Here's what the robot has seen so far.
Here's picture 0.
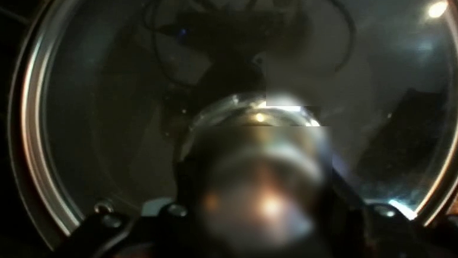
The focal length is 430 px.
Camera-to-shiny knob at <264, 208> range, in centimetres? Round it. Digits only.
15
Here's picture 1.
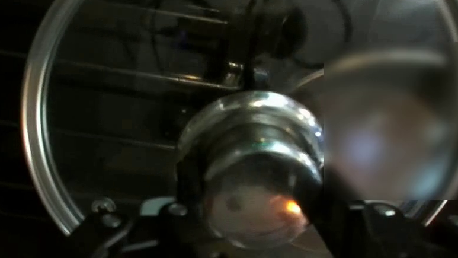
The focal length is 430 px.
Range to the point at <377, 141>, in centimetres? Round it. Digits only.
20
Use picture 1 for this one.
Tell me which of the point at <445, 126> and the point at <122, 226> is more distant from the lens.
point at <445, 126>
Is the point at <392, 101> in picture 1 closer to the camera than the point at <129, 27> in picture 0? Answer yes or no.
No
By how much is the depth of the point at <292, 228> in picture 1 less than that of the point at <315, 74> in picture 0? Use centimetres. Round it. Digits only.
3
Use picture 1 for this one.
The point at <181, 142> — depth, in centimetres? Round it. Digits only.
17
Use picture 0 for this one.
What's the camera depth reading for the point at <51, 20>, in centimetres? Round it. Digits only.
16
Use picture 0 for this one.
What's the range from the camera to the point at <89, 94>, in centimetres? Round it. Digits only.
18
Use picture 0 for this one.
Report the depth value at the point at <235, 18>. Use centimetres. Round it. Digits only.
17
